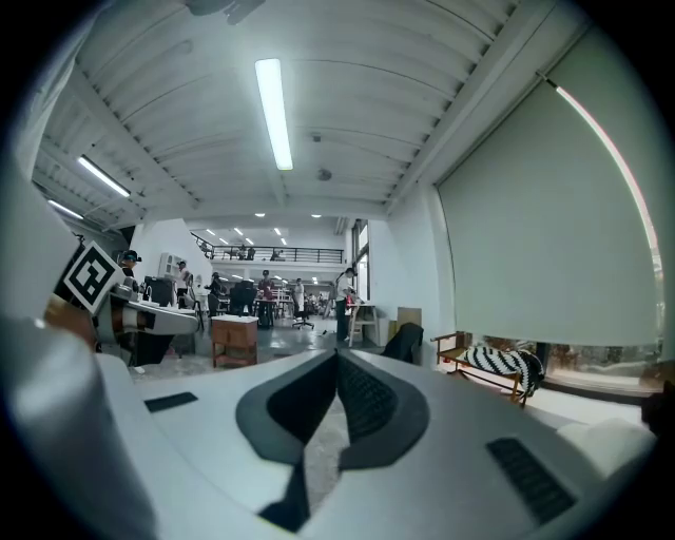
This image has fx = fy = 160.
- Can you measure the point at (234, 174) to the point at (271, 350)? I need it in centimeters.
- about 283 cm
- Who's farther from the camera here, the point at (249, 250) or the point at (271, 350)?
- the point at (249, 250)
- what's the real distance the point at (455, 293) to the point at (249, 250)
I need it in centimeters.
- about 550 cm
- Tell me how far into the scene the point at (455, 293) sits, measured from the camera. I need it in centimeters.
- about 154 cm
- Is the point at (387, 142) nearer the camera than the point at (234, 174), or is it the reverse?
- the point at (387, 142)
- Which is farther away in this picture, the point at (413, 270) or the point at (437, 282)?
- the point at (413, 270)
